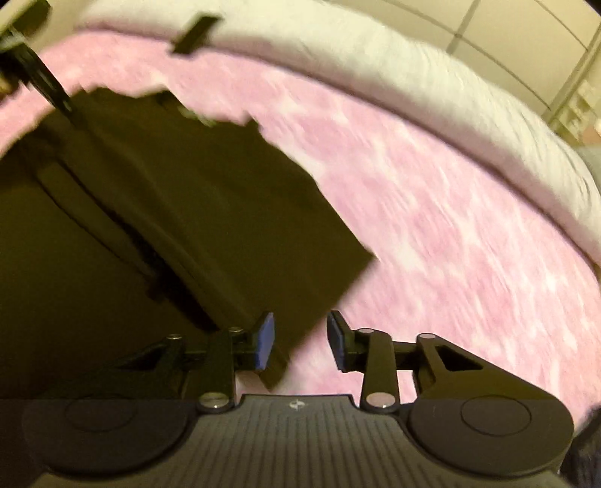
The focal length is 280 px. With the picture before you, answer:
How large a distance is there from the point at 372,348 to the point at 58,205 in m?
0.290

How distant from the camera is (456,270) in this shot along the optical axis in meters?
0.347

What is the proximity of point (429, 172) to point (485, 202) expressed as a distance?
0.152 metres

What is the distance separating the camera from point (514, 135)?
483 millimetres

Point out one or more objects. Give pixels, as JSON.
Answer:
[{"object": "shirt", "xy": [187, 210]}]

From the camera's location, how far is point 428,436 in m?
0.040

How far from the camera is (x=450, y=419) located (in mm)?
44

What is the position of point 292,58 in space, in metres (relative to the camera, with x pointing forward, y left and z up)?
(0.500, 0.007, 0.419)

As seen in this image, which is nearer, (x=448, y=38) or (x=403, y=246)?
(x=403, y=246)

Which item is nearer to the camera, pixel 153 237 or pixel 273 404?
pixel 273 404

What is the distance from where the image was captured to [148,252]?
0.204 meters

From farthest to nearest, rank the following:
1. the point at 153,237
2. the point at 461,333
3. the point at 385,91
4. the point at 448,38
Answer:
the point at 448,38 > the point at 385,91 > the point at 461,333 > the point at 153,237

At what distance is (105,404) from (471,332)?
1.233ft

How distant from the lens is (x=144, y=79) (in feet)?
1.418

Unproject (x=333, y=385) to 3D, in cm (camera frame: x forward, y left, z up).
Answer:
(20.6, -3.2, -11.0)

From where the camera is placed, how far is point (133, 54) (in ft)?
1.612

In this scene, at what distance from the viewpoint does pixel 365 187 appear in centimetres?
38.8

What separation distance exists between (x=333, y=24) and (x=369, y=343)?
789 mm
